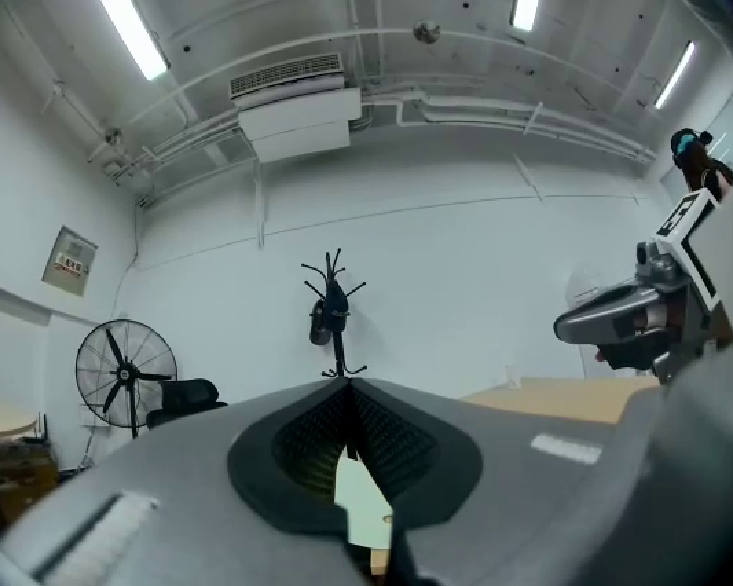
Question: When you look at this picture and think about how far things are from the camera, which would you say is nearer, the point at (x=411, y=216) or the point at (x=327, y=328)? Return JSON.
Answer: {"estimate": "point at (x=327, y=328)"}

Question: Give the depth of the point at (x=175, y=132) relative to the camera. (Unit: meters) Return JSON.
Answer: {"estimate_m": 1.15}

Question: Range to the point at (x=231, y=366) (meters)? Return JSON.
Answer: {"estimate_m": 1.20}

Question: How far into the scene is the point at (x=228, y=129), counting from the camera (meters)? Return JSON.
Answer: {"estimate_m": 1.29}

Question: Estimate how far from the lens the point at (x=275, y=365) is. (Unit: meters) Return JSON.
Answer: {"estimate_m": 1.21}

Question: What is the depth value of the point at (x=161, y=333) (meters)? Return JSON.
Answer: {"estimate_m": 1.24}

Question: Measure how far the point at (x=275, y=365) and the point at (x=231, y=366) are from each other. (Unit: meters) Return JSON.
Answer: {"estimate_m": 0.33}

